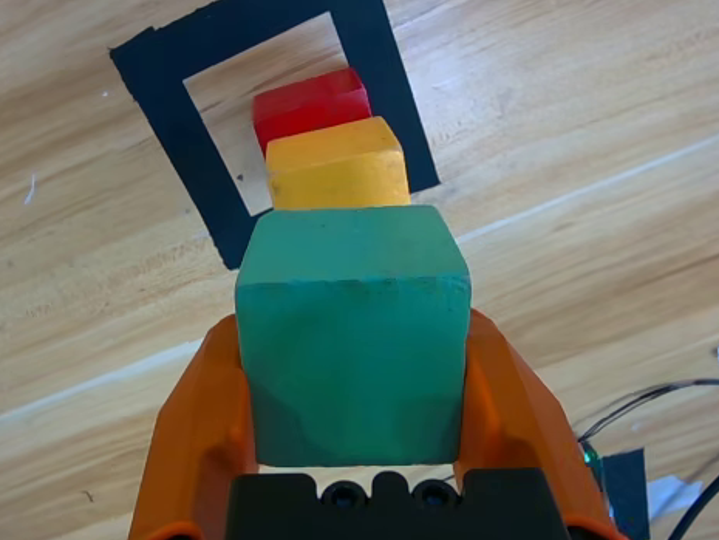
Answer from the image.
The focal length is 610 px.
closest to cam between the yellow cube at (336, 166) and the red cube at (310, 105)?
the yellow cube
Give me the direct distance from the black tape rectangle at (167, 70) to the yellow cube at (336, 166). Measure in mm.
100 mm
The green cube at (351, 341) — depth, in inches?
4.5 in
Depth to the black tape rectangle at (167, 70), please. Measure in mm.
234 mm
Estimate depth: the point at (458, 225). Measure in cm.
28.1 cm
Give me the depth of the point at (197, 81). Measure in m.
0.237 m
